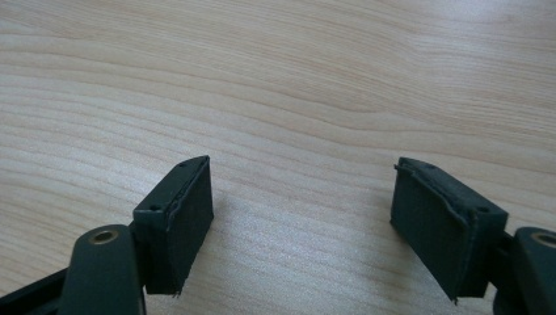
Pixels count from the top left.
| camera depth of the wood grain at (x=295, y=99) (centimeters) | 13.4 |
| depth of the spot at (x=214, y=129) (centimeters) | 12.6 |
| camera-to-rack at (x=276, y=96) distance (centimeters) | Rack not visible |
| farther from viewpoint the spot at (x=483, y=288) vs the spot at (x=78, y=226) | spot at (x=78, y=226) |
